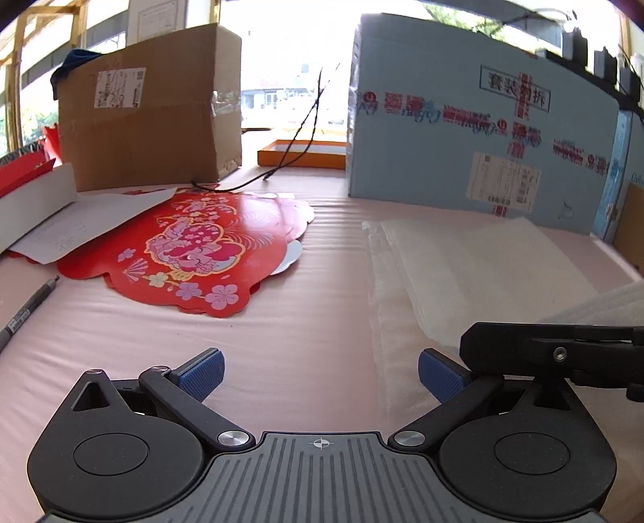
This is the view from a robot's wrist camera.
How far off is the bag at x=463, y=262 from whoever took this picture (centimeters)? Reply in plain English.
In camera coordinates, the bag at x=463, y=262 has a depth of 27.0 cm.
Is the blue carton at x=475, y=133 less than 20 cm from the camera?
no
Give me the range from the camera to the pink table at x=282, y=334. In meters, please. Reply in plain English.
Measured from the camera, the pink table at x=282, y=334 is 0.185 m away.
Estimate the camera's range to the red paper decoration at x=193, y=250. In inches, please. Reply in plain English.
In this image, the depth of the red paper decoration at x=193, y=250 is roughly 10.3 in.
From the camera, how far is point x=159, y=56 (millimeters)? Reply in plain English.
Relative to the camera, point x=159, y=56 sits at a depth of 339 mm.
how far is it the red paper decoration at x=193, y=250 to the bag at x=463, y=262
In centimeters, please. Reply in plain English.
The red paper decoration at x=193, y=250 and the bag at x=463, y=262 sit about 25.7 cm from each other.
